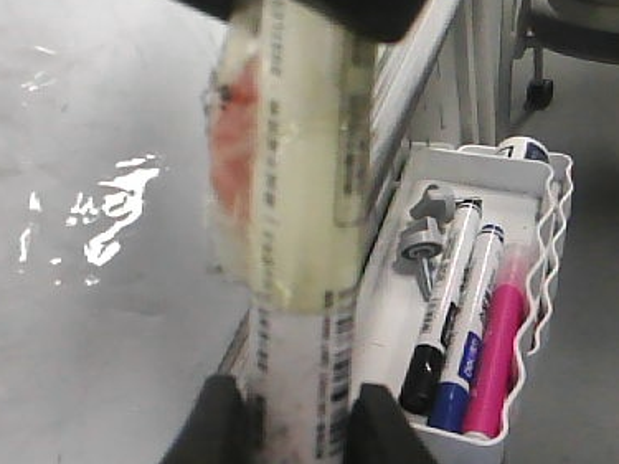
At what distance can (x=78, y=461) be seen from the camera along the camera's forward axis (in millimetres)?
173

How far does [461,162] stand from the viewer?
0.494 m

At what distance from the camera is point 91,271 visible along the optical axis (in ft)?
0.632

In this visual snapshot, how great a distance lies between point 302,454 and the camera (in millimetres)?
100

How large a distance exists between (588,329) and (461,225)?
0.918 metres

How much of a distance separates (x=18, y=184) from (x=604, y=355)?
3.896ft

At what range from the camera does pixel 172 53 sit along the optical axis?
0.239 metres

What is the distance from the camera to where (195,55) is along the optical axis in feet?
0.804

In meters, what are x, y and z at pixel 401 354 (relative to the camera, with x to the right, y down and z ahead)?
(0.047, 0.062, 0.413)

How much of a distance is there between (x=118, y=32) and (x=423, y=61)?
0.127 meters

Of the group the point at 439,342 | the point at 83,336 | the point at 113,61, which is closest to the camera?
the point at 83,336

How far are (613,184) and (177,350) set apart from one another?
145.9cm

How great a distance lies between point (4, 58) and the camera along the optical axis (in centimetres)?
20.3

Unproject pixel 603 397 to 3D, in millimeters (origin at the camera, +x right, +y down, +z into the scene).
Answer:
(424, 238, 1190)

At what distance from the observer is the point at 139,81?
0.745 ft

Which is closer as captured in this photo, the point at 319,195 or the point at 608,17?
the point at 319,195

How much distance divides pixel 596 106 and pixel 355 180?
5.693 ft

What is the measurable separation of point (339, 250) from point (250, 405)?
2.3 centimetres

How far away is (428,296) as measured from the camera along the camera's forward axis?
0.432m

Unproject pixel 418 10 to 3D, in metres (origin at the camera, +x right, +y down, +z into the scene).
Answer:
(0.012, -0.025, 0.092)

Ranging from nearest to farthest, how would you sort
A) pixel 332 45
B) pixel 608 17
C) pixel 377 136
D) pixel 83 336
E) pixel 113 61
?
pixel 332 45, pixel 83 336, pixel 113 61, pixel 377 136, pixel 608 17

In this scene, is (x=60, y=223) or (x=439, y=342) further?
(x=439, y=342)

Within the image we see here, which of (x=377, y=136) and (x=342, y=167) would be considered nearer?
(x=342, y=167)
